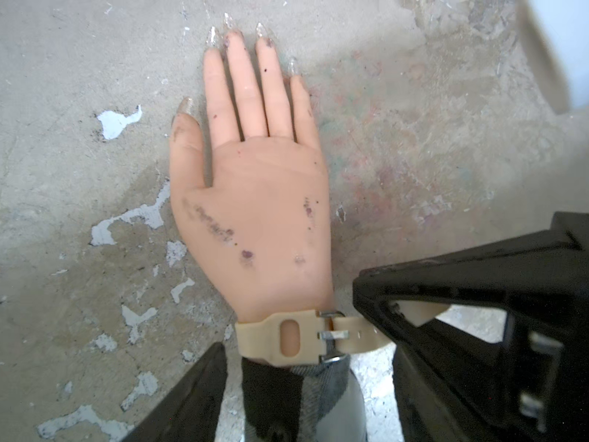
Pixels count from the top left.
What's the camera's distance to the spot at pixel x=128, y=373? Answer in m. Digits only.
0.158
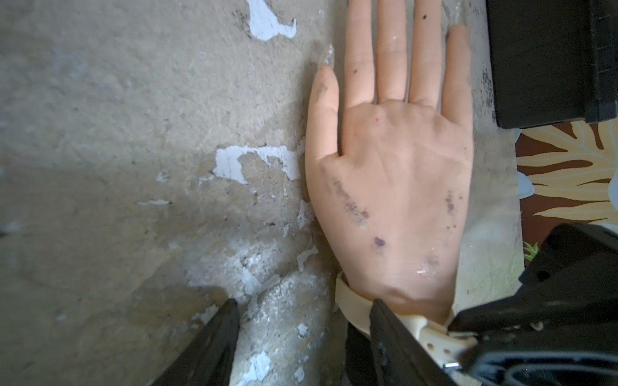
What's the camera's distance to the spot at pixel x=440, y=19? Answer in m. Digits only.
0.131
